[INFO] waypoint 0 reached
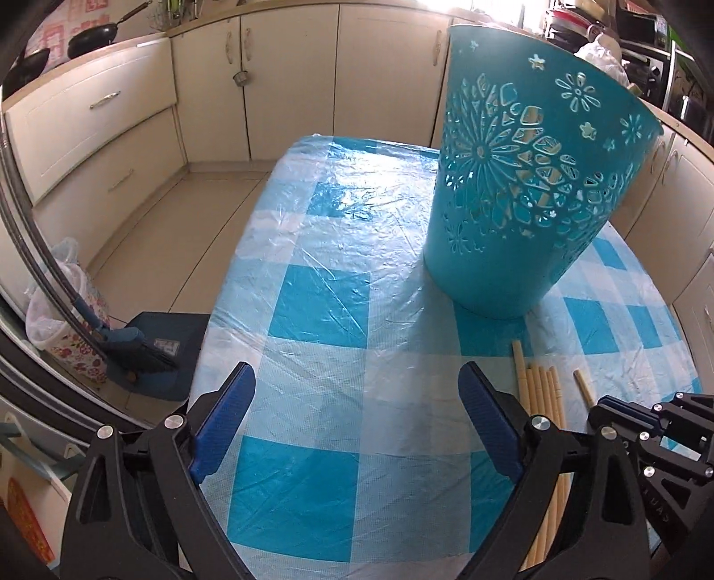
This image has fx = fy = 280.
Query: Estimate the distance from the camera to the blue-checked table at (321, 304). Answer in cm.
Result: 16.2 cm
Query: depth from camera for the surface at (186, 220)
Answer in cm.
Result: 87.5 cm
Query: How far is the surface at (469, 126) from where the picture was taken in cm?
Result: 10.0 cm
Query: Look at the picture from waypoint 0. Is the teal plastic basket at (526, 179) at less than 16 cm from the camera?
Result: yes
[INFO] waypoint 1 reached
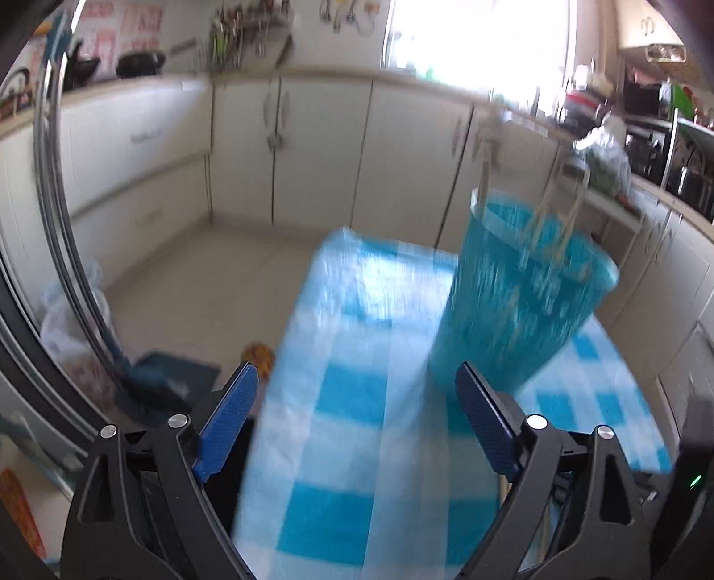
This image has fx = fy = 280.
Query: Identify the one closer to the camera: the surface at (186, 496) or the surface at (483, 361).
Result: the surface at (186, 496)
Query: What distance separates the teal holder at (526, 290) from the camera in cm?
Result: 13.5 cm
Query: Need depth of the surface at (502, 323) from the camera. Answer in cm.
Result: 15.6 cm
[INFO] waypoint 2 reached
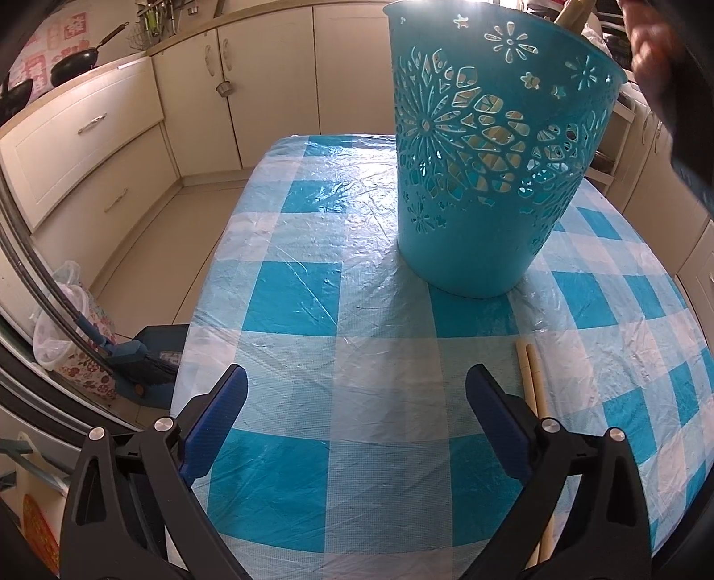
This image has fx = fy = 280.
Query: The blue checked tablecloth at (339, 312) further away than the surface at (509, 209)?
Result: yes
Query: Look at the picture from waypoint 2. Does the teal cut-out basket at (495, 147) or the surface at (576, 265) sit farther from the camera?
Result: the surface at (576, 265)
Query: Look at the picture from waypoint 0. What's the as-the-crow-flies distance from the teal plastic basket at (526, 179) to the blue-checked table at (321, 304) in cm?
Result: 12.8 cm
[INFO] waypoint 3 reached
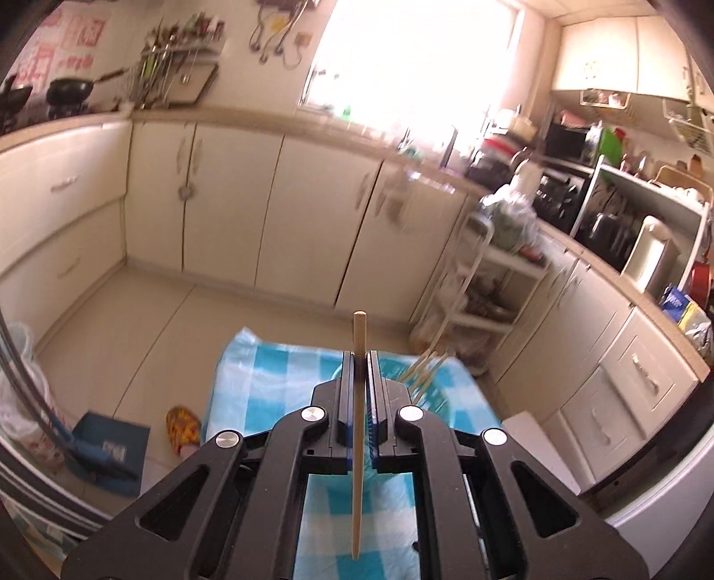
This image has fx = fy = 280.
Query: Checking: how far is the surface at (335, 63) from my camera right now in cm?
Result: 110.9 cm
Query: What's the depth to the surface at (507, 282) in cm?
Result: 112.9 cm
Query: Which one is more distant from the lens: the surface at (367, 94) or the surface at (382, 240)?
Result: the surface at (367, 94)
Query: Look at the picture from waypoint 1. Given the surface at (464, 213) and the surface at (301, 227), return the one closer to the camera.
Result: the surface at (464, 213)
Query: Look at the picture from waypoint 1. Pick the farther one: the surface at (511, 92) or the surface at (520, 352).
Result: the surface at (511, 92)
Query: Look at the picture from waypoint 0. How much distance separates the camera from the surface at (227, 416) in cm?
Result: 8.4 cm
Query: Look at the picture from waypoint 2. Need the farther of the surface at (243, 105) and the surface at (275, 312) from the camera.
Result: the surface at (243, 105)
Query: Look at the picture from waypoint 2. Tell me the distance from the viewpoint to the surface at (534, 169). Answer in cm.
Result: 8.7 cm
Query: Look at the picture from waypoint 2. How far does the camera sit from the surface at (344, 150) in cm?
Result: 29.2 cm
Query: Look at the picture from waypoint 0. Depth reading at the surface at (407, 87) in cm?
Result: 73.1 cm
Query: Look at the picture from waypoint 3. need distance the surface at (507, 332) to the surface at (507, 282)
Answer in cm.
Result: 23.7 cm
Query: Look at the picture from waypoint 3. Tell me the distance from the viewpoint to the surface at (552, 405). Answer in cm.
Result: 73.1 cm
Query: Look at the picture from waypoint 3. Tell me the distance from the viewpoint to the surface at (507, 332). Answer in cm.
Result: 105.0 cm
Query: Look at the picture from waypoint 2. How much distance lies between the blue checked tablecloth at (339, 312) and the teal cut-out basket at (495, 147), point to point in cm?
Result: 11.7 cm
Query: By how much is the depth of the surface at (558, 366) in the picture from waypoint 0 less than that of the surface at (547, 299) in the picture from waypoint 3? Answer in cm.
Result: 74.6 cm
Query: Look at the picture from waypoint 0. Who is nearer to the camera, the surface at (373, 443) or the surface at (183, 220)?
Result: the surface at (373, 443)
